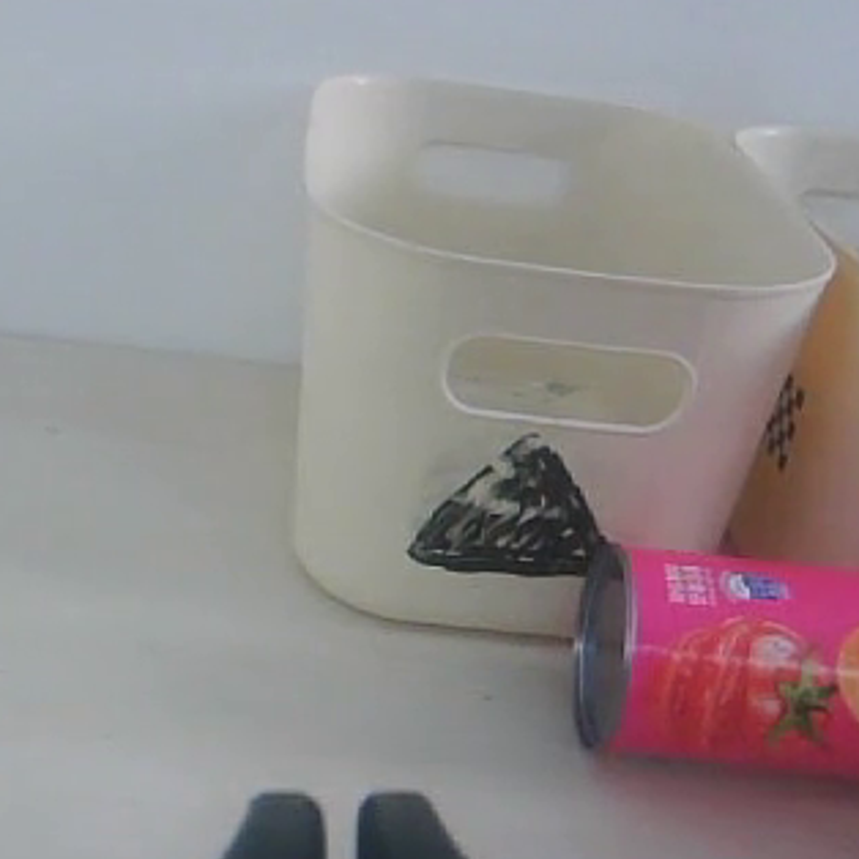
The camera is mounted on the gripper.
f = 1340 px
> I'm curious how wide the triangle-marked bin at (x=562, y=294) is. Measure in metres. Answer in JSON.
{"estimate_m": 0.155}
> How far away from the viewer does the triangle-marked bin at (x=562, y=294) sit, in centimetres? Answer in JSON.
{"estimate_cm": 40.4}
